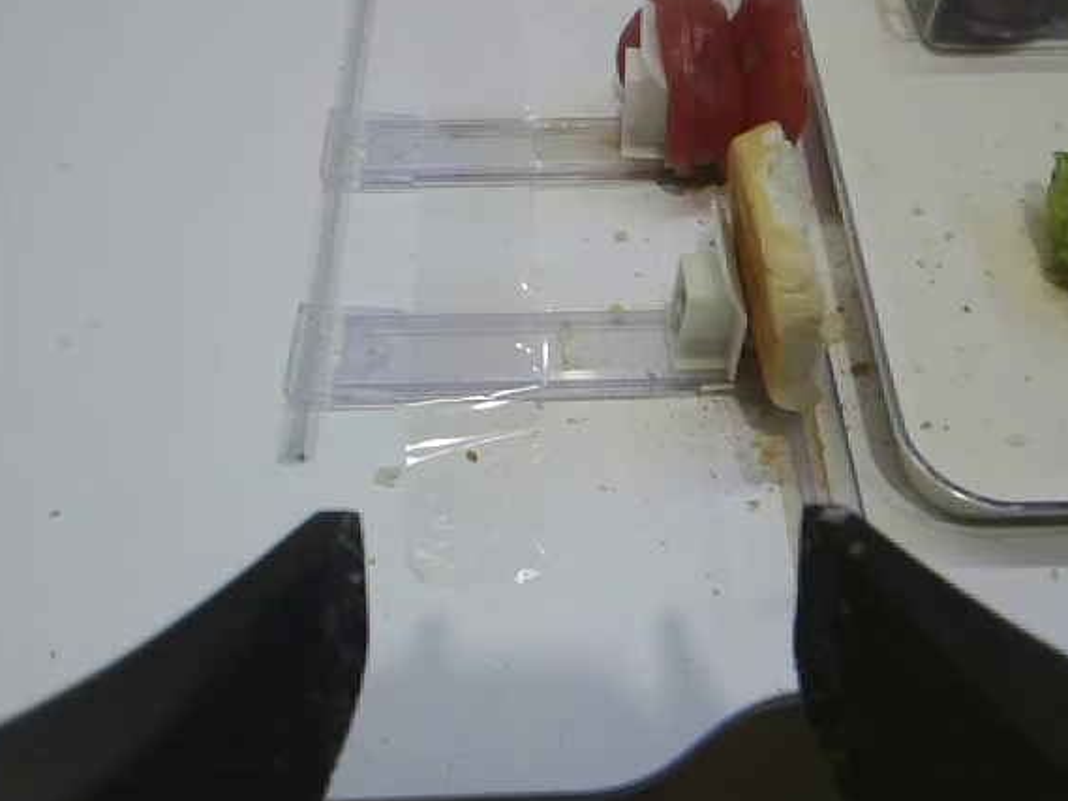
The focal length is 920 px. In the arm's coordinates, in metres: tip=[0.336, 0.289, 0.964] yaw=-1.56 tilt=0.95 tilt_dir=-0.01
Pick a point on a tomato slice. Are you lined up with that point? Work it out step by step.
Tomato slice: at (768, 38)
Where the gripper would land, going straight down: (560, 776)
Gap right in the image ≈ 0.076 m
Gap up in the image ≈ 0.241 m
Image right, in the arm's axes = (cos(yaw), sin(yaw)) = (cos(-1.56), sin(-1.56)) = (0.011, -1.000)
Image up, in the arm's axes = (-sin(yaw), cos(yaw)) = (1.000, 0.011)
Move = gap right · image right + gap up · image up = 0.076 · (0.011, -1.000) + 0.241 · (1.000, 0.011) = (0.242, -0.073) m
Goal = tip + move = (0.336, 0.289) + (0.242, -0.073) = (0.578, 0.216) m
Distance to move = √(0.242² + (-0.073)²) = 0.253 m
Lined up (within 0.02 m)? 0.253 ≥ 0.02, so no
